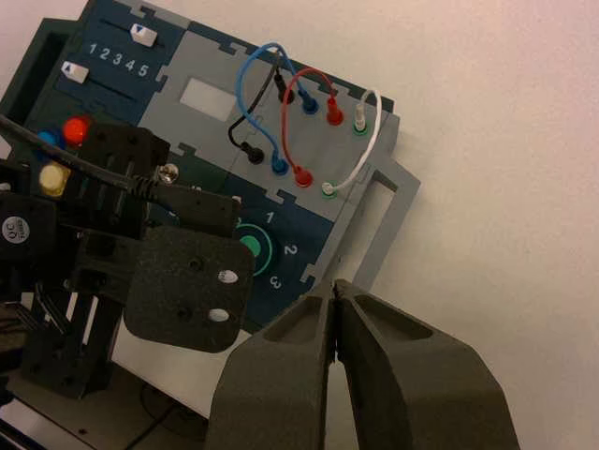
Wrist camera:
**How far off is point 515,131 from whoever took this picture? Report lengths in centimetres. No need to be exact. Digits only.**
37

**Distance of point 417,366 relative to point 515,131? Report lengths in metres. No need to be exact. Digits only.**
0.36

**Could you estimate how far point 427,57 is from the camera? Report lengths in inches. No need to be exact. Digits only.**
15

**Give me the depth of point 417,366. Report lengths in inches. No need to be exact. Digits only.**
3

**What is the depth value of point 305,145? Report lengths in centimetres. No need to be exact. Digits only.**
32

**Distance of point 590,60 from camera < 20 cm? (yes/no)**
No.

